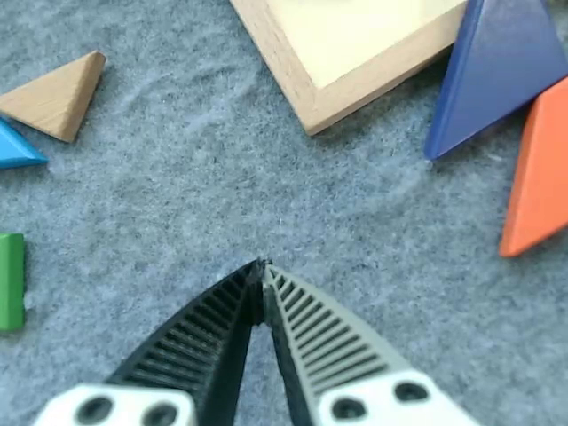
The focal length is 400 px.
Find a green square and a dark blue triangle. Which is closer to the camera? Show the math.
Green square: pixel (12, 310), depth: about 14.4 cm
Dark blue triangle: pixel (508, 55), depth: about 11.3 cm
Depths: 11.3 < 14.4
Answer: dark blue triangle
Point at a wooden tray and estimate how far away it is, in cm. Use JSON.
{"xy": [334, 53], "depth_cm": 13.2}
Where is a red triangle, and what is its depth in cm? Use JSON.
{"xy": [537, 215], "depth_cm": 11.2}
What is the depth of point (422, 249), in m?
0.126
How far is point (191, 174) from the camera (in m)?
0.141
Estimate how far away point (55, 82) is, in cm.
14.3
